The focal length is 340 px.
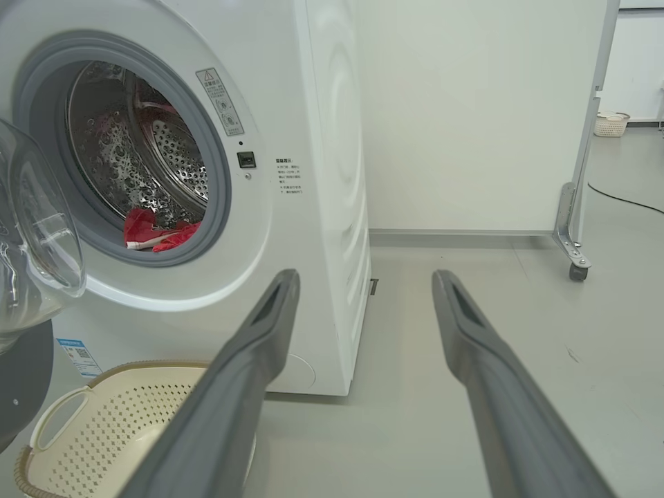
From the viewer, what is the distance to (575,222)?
98.6 cm

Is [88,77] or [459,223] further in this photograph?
[459,223]

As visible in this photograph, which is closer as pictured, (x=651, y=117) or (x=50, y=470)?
(x=50, y=470)

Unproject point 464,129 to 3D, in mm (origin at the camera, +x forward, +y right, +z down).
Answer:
(928, 358, -323)

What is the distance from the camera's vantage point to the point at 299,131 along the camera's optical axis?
419 millimetres

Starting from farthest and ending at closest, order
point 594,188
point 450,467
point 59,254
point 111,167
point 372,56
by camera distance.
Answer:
point 594,188 > point 372,56 > point 111,167 > point 450,467 > point 59,254

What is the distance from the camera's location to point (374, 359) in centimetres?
74.1

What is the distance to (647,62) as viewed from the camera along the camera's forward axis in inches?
83.89

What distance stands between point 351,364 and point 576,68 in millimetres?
877

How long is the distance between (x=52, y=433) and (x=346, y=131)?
2.181 feet

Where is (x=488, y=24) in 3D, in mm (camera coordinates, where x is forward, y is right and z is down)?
(807, 367, -526)

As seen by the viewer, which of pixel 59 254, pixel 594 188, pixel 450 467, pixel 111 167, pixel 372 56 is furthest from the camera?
pixel 594 188

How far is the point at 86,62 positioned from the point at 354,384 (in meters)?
0.684

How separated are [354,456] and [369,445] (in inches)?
1.25

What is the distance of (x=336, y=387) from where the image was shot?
0.620 meters

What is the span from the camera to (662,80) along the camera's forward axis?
84.52 inches

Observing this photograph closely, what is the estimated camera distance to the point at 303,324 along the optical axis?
0.556m

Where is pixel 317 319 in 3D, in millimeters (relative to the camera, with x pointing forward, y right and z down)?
(548, -25, 114)

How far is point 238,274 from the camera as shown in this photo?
546 millimetres

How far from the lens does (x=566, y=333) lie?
2.423 feet

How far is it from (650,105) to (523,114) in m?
2.260

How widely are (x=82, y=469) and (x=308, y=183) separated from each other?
0.560 m
